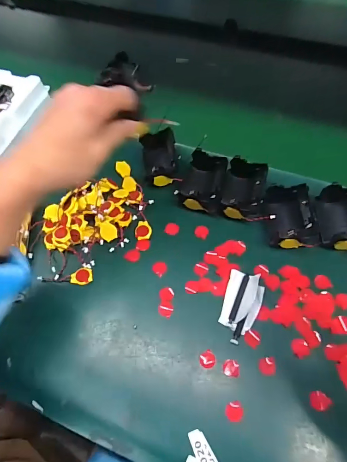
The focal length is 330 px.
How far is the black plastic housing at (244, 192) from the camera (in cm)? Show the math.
Endpoints: (244, 159), (234, 219)
True span ≈ 7.5 cm
Span in the image = √((244 − 234)² + (219 − 159)²) = 61 px
Depth = focal length × true span ÷ span in the image = 330 × 7.5 ÷ 61 = 40.6 cm
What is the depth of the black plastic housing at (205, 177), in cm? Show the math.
Endpoints: (213, 155), (194, 211)
True span ≈ 7.4 cm
Span in the image = √((213 − 194)² + (211 − 155)²) = 59 px
Depth = focal length × true span ÷ span in the image = 330 × 7.4 ÷ 59 = 41.4 cm
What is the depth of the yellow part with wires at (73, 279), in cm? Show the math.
Endpoints: (38, 280), (91, 269)
True span ≈ 6.3 cm
Span in the image = √((91 − 38)² + (280 − 269)²) = 54 px
Depth = focal length × true span ÷ span in the image = 330 × 6.3 ÷ 54 = 38.5 cm
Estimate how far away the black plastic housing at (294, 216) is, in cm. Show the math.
Endpoints: (291, 186), (291, 249)
True span ≈ 7.3 cm
Span in the image = 249 − 186 = 63 px
Depth = focal length × true span ÷ span in the image = 330 × 7.3 ÷ 63 = 38.2 cm
